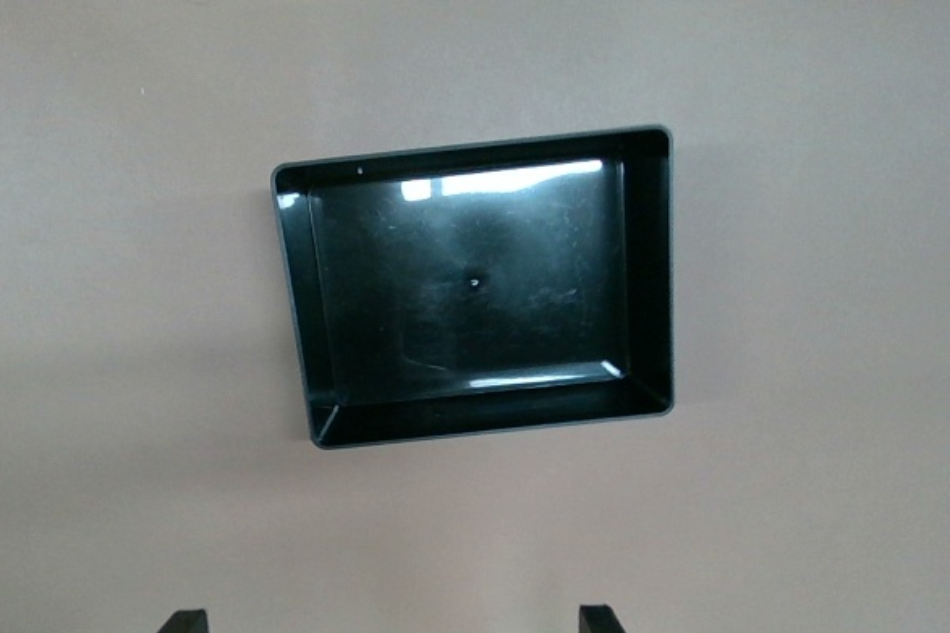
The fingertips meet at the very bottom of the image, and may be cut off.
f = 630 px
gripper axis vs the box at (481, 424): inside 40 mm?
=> no
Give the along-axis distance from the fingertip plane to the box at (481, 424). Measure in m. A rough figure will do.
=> approximately 0.40 m
